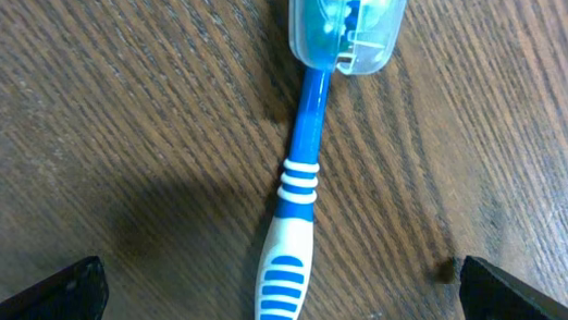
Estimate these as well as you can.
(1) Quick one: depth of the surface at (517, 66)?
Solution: The z-distance from the camera to the surface at (517, 66) is 8.3cm.
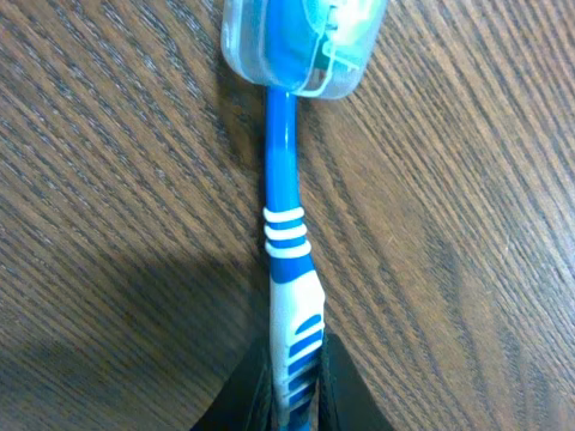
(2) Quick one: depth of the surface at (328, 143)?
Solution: The z-distance from the camera to the surface at (328, 143) is 8.1cm.
